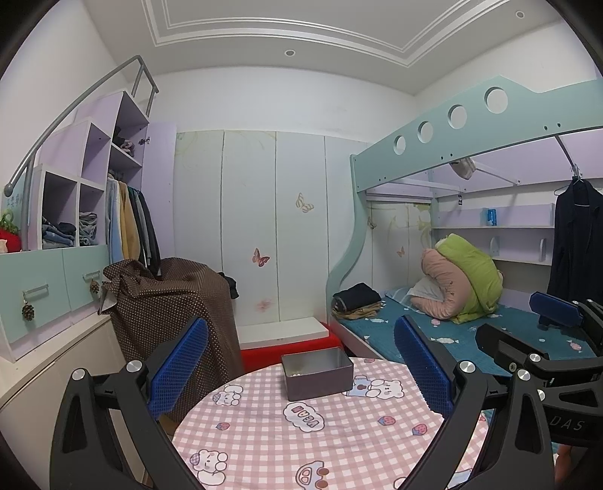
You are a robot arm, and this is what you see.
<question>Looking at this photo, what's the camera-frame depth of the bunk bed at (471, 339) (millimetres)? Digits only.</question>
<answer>1007</answer>
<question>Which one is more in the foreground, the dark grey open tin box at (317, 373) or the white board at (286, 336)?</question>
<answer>dark grey open tin box</answer>
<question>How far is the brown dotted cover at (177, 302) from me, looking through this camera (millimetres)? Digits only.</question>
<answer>826</answer>
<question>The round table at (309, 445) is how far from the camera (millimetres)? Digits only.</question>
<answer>290</answer>
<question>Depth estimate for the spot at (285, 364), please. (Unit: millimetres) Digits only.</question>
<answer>502</answer>
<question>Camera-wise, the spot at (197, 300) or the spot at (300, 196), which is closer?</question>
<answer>spot at (197, 300)</answer>
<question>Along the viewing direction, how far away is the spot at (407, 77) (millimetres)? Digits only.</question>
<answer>1727</answer>
